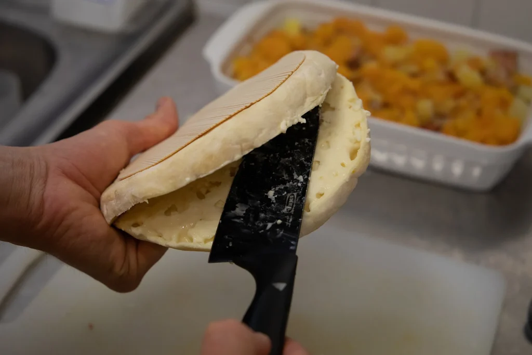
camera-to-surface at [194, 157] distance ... 0.331 metres.
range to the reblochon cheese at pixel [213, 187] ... 0.374 metres.
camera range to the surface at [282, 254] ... 0.337 metres.
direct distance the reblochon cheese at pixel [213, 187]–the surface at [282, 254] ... 0.059 metres.
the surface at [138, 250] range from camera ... 0.395 metres.
